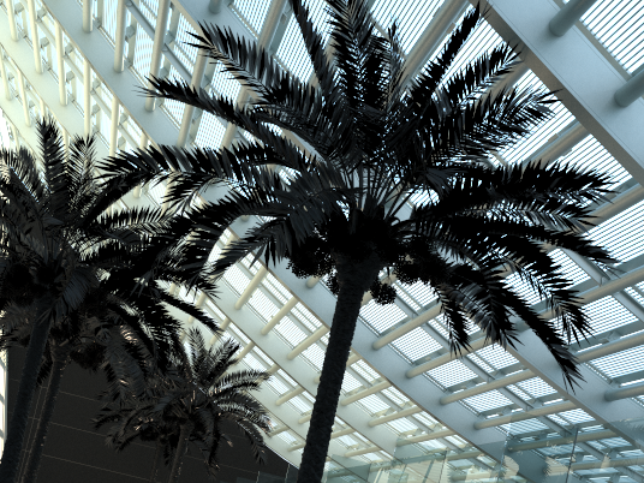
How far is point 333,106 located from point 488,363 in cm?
1052

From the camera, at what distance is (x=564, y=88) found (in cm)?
1008

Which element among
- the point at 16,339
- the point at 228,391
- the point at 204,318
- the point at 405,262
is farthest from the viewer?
the point at 228,391

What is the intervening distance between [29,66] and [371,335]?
1219 centimetres

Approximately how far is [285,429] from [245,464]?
423cm

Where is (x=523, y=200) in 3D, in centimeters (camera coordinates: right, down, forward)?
(202, -40, 1089)

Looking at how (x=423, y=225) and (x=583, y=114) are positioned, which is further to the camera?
(x=583, y=114)

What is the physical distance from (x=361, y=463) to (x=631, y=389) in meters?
5.67

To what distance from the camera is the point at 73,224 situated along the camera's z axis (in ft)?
48.8

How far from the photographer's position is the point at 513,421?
7199mm

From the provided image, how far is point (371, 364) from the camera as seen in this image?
22.6 metres

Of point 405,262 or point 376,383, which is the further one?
point 376,383

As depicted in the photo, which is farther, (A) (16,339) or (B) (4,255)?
(A) (16,339)

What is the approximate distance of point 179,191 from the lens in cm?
1182

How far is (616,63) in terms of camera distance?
1144 cm

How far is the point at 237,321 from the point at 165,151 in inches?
712

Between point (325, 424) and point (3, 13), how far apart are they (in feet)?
71.2

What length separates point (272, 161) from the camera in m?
11.4

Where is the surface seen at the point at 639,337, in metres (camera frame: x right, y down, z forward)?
(4.42, 1.28, 14.60)

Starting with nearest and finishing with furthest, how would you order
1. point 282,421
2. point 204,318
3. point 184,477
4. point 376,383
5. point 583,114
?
1. point 583,114
2. point 204,318
3. point 376,383
4. point 282,421
5. point 184,477

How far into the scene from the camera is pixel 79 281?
47.3 ft

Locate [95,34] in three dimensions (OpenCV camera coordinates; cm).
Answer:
(-455, -401, 2307)

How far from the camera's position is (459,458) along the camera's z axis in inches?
375
